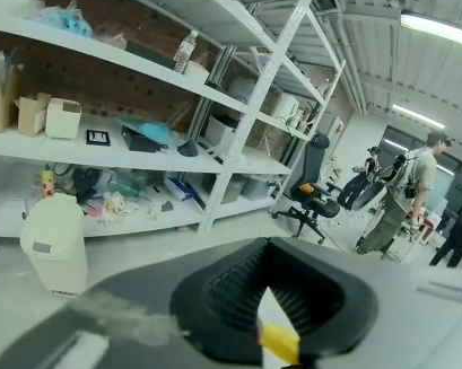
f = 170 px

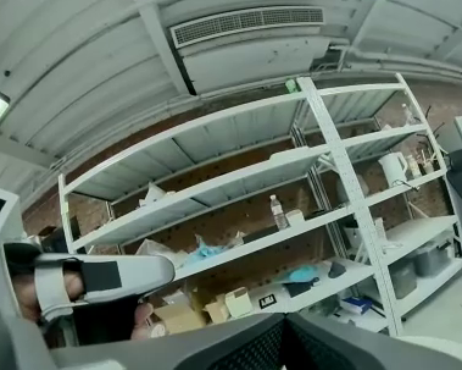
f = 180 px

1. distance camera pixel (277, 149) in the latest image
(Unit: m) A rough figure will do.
1.7 meters
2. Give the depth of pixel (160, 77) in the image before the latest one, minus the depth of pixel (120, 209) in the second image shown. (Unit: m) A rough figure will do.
-1.3 meters
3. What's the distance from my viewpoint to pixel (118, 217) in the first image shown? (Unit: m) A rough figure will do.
0.9 meters
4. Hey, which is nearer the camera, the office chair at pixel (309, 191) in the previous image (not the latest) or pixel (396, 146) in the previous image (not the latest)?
The office chair at pixel (309, 191) in the previous image (not the latest)
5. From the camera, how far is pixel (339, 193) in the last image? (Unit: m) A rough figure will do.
1.4 meters
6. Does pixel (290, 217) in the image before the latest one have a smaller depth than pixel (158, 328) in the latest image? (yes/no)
No
